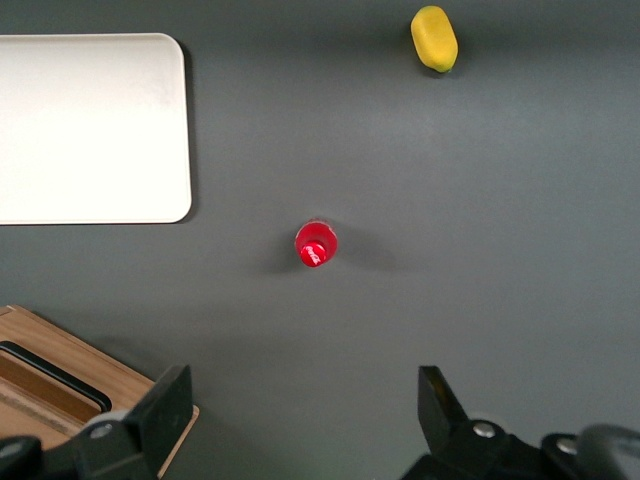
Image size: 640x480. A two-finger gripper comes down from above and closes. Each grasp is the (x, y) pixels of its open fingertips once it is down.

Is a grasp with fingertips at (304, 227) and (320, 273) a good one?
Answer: Yes

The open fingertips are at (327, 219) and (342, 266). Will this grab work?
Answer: No

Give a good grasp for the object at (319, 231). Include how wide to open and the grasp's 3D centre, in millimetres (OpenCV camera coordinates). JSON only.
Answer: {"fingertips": [[291, 258], [336, 237]], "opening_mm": 57, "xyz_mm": [-12, 8, 443]}

